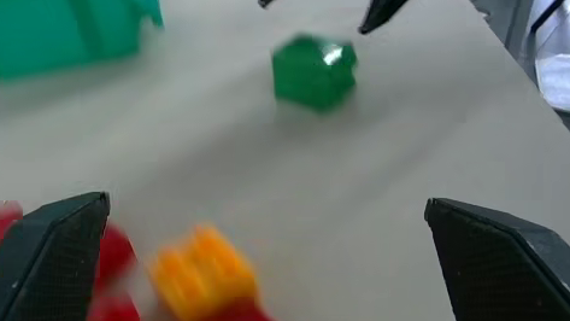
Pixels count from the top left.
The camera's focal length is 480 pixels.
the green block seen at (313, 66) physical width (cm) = 5.6
